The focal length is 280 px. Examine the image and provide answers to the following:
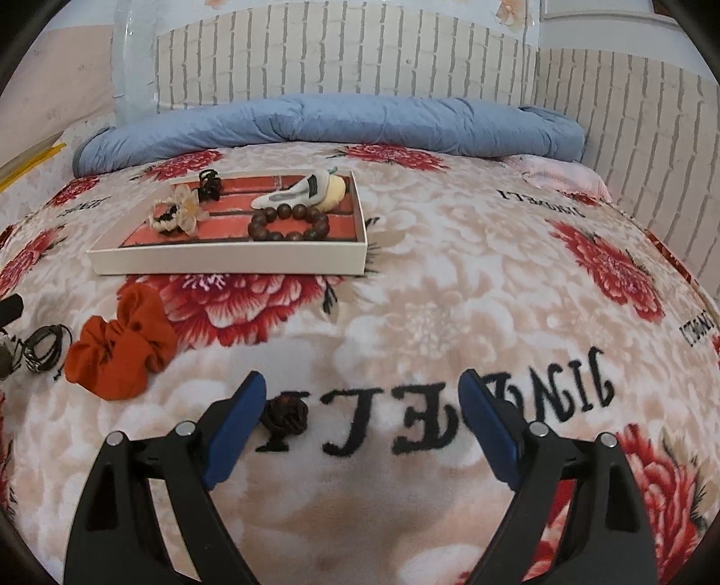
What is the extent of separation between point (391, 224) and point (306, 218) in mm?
107

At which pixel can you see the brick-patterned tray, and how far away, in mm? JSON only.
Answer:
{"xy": [224, 263], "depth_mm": 236}

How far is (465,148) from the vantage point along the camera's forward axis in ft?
2.392

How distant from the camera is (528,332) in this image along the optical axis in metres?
0.210

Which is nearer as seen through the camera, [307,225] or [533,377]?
[533,377]

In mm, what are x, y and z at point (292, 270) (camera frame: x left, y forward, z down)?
(63, 250, -23)

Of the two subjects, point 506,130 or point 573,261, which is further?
point 506,130

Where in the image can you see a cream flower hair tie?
(176,216)

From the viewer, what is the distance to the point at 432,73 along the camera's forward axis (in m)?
0.902

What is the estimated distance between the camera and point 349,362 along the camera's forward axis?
0.188 meters

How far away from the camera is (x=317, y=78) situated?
90.9cm

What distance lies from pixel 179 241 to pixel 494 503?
15.34 inches

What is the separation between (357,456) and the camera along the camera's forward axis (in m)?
0.135

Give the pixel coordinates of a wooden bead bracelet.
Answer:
(288,222)

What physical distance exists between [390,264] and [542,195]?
577 mm

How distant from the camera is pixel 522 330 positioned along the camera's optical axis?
0.695 feet

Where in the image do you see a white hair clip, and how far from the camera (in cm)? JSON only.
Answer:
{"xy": [293, 195], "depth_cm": 34.7}

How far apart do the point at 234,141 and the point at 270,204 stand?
0.555 meters

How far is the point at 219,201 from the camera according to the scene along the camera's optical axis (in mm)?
372

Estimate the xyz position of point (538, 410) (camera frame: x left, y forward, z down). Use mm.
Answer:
(-124, 152, 80)

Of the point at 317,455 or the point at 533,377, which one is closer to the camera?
the point at 317,455
